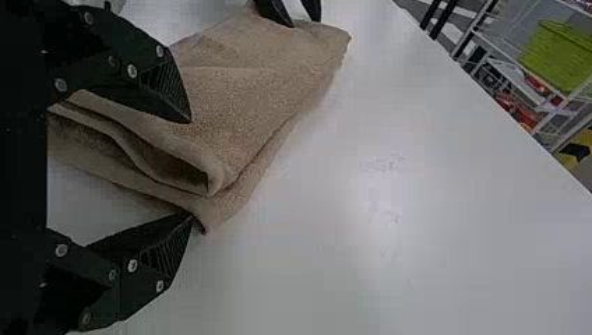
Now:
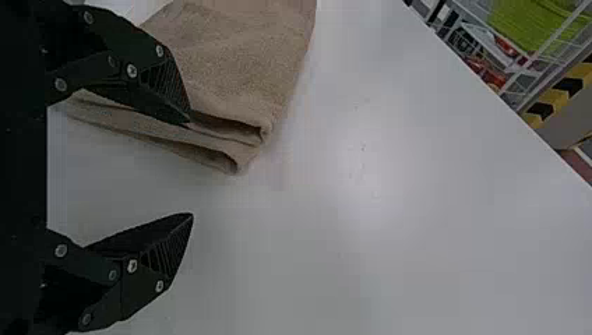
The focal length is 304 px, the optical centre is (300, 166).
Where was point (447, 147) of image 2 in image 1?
[493, 215]
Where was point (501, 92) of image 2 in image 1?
[534, 133]
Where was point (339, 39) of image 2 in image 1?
[369, 84]
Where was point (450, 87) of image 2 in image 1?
[490, 139]
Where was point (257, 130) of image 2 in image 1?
moved
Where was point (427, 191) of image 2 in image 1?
[475, 277]
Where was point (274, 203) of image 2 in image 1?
[291, 295]
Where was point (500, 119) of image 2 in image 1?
[550, 178]
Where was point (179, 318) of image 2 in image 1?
out of view
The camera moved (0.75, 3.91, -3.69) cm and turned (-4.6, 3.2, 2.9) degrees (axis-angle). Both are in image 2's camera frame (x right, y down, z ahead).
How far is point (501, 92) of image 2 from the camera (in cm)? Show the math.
In image 1: (534, 133)
Lens distortion: small
With the camera's turn undone = (534, 133) rotated by (4.6, -3.2, -2.9) degrees = (508, 99)
Shift in x = 508 − 501 = 7 px, too small to triangulate
Depth ≈ 146.2 cm
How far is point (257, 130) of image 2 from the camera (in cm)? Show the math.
In image 1: it moved, so can't triangulate
Depth ≈ 26.5 cm
